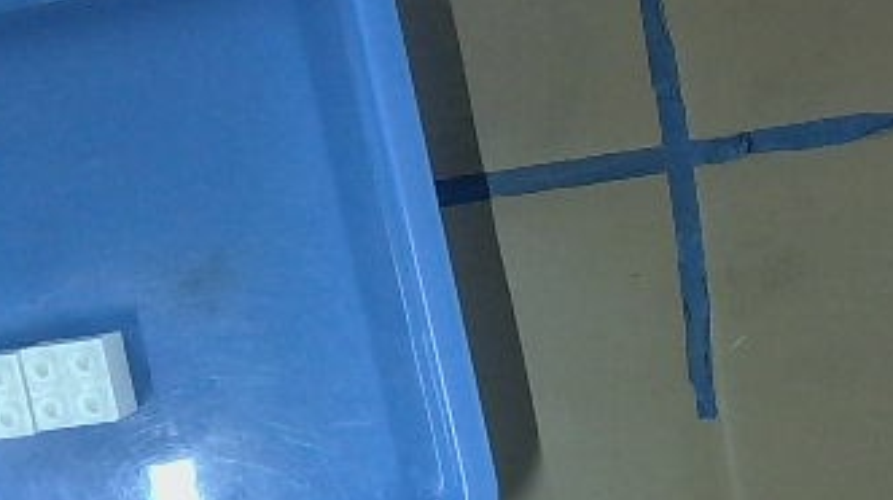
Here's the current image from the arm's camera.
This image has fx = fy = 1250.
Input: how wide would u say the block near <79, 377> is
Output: about 3.6 centimeters
